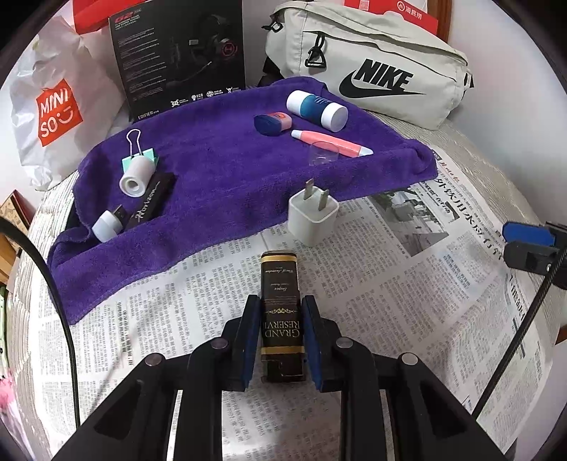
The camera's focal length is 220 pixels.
Tell which is farther away: the purple towel or the newspaper @ [410, 271].
A: the purple towel B: the newspaper
A
Estimate how far the purple towel @ [239, 176] lies from the white charger plug @ [312, 210] in the physical scene.
A: 42 millimetres B: 85 millimetres
B
Please work out how wide the white charger plug @ [312, 210] is.
A: 195 millimetres B: 36 millimetres C: 111 millimetres D: 63 millimetres
B
What's the range from the camera to the white charger plug @ [312, 210]?
A: 322 millimetres B: 133 millimetres C: 207 millimetres
B
